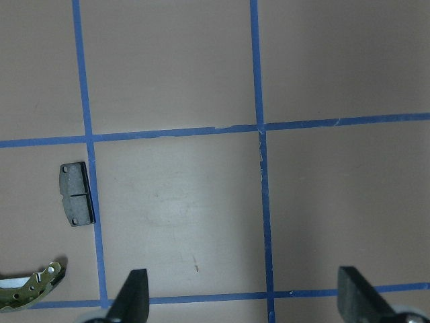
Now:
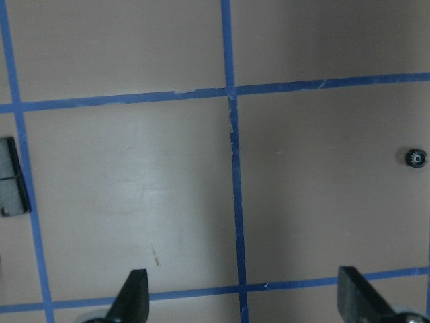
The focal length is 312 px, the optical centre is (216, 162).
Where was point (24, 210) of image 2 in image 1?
[90, 221]
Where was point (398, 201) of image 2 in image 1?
[406, 221]
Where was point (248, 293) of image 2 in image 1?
[275, 299]
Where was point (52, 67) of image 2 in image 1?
[119, 107]
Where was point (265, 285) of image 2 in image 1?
[290, 293]
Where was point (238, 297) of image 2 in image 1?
[266, 302]
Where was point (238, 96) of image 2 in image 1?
[266, 131]
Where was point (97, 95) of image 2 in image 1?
[153, 130]
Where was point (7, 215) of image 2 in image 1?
[76, 225]
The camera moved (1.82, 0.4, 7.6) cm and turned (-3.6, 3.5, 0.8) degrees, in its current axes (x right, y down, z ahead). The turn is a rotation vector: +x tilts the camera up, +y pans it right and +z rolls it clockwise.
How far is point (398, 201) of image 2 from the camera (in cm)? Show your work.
In image 1: (406, 221)
Lens distortion: small
Without the rotation = (406, 221) rotated by (3.6, -3.5, -0.8) degrees = (380, 197)
Disparity in x = 380 - 398 = -18 px
Pixels from centre = 380 - 216 = 164 px
Depth = (focal length * move right - pixels from centre * move ahead) / disparity = (312 * 1.82 - 164 * 7.6) / (-18) = (567.84 - 1246.4) / (-18) = -678.56 / (-18) = 37.7 cm
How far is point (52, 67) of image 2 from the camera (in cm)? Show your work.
In image 1: (119, 107)
Lens distortion: small
Without the rotation = (119, 107) rotated by (3.6, -3.5, -0.8) degrees = (95, 87)
Disparity in x = 95 - 52 = 43 px
Pixels from centre = 95 - 216 = -121 px
Depth = (focal length * move right - pixels from centre * move ahead) / disparity = (312 * 1.82 - (-121) * 7.6) / 43 = (567.84 - (-919.6)) / 43 = 1487.44 / 43 = 34.6 cm
